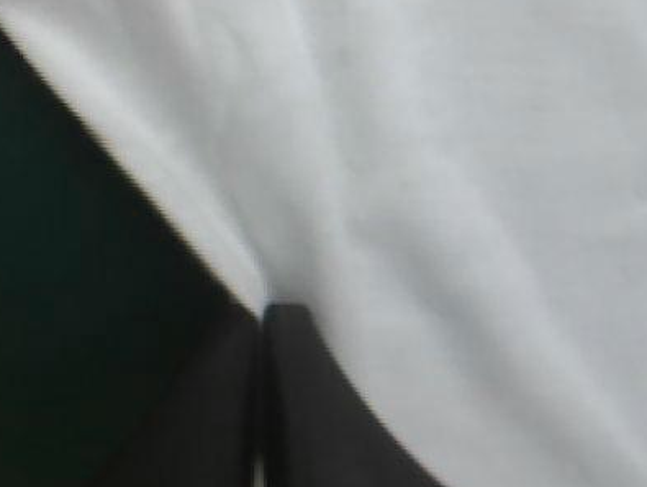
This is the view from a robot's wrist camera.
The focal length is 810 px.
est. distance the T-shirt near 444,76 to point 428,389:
5.6 cm
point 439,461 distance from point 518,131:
6.2 cm
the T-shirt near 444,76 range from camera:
13.8 cm
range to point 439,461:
15.7 cm
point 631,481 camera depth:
16.9 cm
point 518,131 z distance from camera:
14.5 cm
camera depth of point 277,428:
9.5 cm
